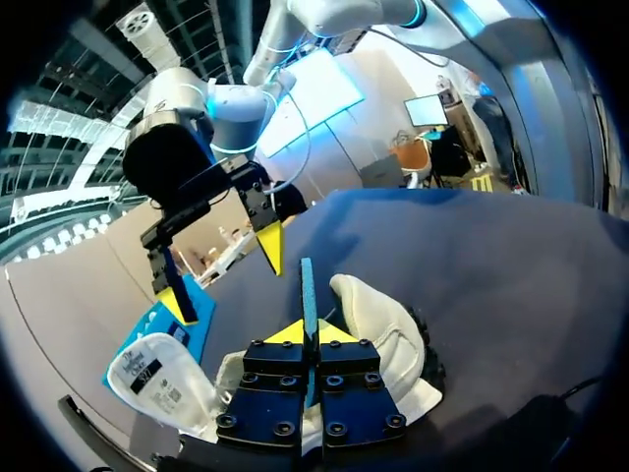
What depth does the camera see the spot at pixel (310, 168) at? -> I'd estimate 1998 mm.
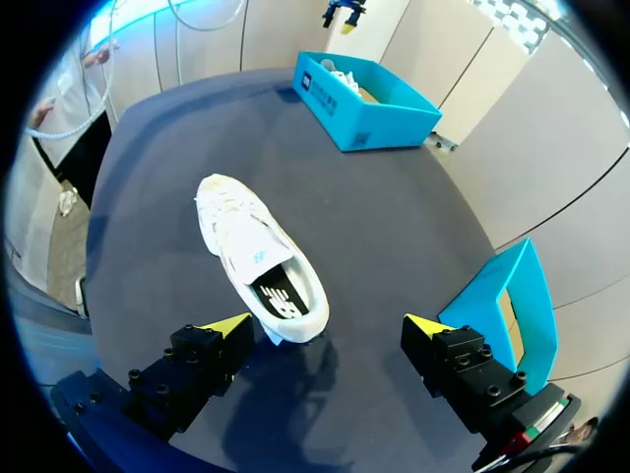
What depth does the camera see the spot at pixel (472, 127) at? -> I'd estimate 1714 mm.
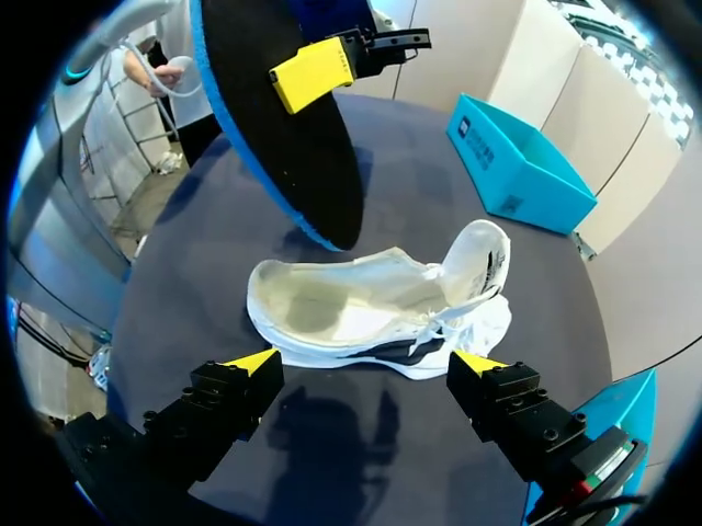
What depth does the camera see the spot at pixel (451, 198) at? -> I'd estimate 408 mm.
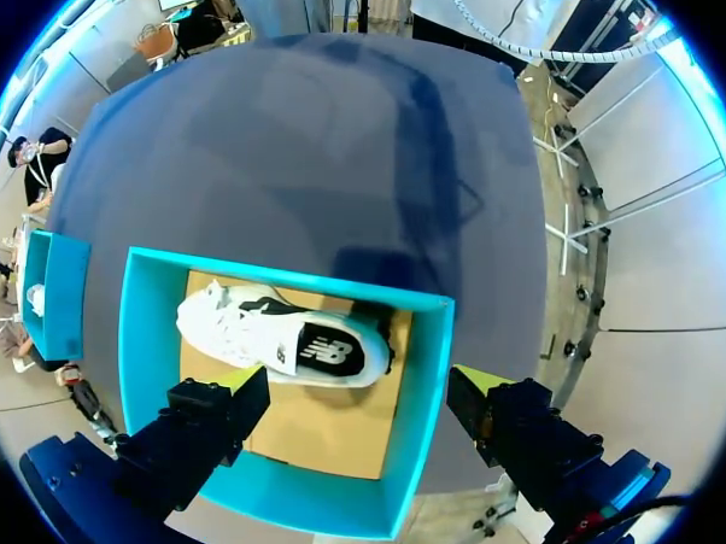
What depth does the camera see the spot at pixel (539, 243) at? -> I'd estimate 367 mm.
